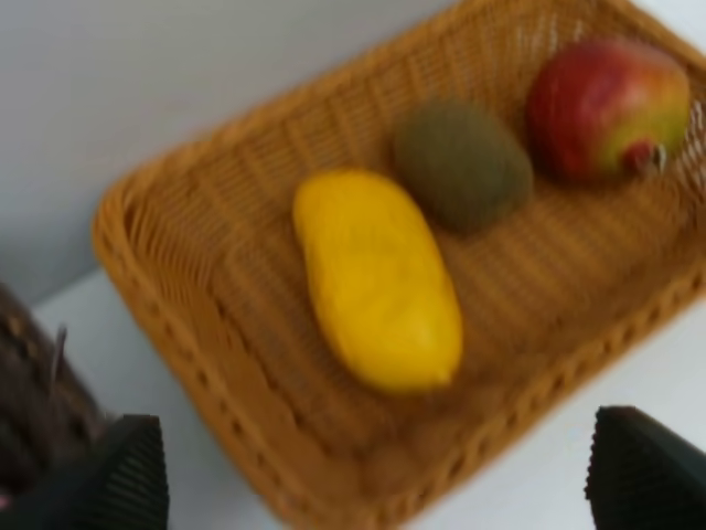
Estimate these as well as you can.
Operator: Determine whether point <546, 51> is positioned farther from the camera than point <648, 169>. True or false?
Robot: True.
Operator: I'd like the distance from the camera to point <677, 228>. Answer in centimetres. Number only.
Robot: 34.3
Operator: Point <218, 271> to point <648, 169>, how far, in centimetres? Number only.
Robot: 20.7
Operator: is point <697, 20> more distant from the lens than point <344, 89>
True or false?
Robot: True.
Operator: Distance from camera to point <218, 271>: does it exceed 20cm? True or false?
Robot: True.
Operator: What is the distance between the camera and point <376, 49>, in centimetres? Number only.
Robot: 33.1
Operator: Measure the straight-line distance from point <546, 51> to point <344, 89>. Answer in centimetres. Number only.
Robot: 12.6
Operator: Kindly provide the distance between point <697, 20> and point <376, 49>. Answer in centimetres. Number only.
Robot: 22.1
